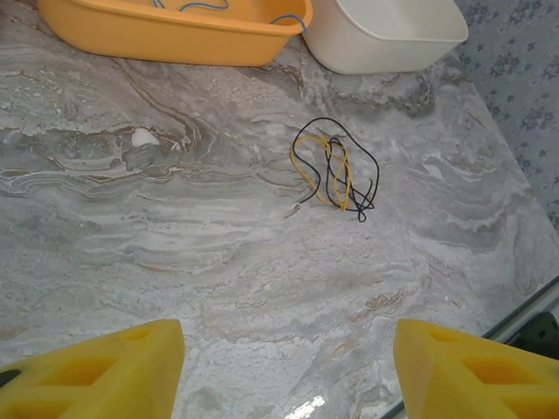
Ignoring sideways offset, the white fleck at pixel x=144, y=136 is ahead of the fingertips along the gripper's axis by 21.9 cm.
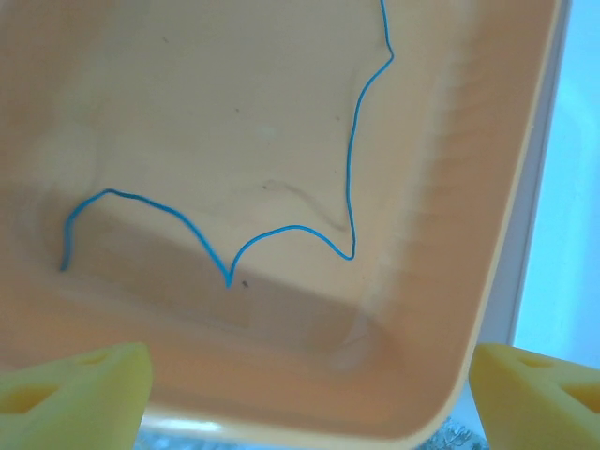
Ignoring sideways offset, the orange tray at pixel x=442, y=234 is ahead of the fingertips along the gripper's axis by 14.8 cm.
